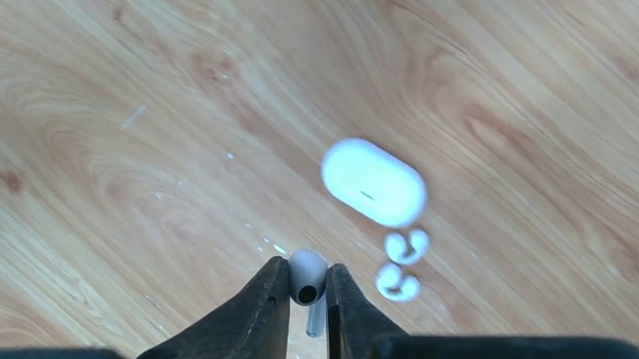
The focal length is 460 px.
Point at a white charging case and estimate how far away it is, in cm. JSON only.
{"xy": [372, 181], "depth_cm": 27.2}
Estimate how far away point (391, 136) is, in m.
0.290
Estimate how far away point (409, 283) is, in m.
0.302
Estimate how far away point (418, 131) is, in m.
0.288
